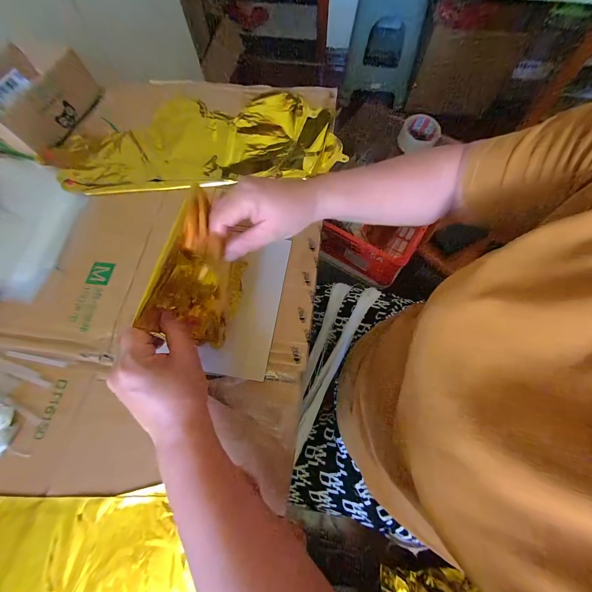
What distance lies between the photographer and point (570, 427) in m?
0.131

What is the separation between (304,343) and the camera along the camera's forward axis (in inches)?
12.70

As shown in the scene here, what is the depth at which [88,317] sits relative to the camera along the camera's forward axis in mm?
340

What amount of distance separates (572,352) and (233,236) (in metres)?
0.259

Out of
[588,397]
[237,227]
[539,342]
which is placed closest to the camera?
[588,397]

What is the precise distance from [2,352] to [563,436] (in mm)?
550

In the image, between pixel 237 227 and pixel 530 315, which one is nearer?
pixel 530 315

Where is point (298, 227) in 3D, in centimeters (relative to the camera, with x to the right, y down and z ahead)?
(0.3, -7.2, 27.3)

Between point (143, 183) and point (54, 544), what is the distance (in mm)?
456

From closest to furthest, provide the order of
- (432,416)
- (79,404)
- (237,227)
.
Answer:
(432,416) < (237,227) < (79,404)

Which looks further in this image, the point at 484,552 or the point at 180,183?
the point at 180,183

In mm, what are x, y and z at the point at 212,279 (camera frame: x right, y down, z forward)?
(-88, -18, 274)

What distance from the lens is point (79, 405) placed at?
0.300 meters

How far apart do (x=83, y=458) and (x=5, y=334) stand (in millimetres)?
209

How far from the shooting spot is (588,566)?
110 millimetres

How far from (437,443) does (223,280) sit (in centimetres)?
23.7

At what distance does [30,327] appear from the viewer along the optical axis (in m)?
0.342

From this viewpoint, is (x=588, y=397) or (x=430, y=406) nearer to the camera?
(x=588, y=397)

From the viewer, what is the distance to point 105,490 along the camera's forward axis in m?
0.267

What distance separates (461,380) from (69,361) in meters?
0.422

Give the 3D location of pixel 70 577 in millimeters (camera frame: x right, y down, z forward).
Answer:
(-220, 275, 253)

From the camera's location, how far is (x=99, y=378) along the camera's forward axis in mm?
309

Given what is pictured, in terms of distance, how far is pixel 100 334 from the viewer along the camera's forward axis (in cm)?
33.1
